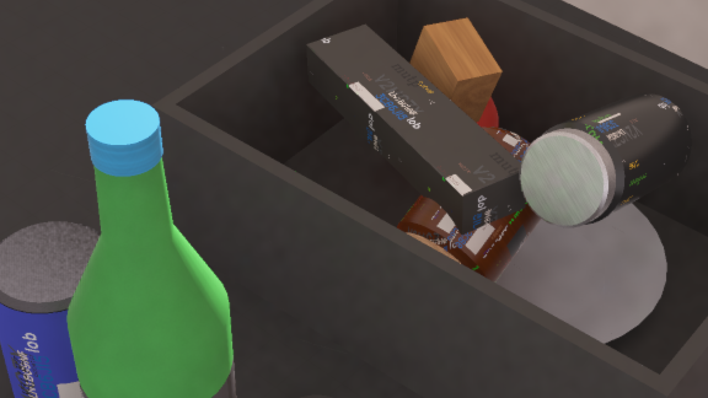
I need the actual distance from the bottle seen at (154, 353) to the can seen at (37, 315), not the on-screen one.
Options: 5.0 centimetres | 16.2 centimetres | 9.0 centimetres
16.2 centimetres

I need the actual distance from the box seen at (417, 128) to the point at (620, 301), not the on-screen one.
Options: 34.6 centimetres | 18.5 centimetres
18.5 centimetres

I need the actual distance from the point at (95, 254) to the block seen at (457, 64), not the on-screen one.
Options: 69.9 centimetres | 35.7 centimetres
35.7 centimetres

